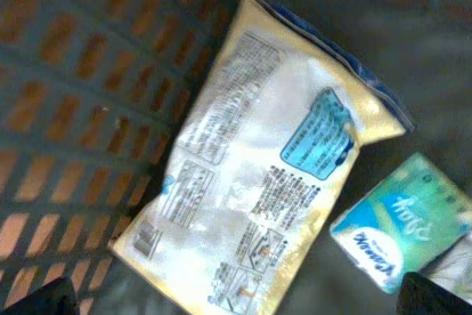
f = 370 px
What lateral direction should the gripper take to retreat from the green packet?
left
The grey perforated bin at 46,53 is where the green packet has to end up. Which way does it move, left or right?
left
Compared to the green packet, is the grey perforated bin at 46,53 down or up on screen?
up
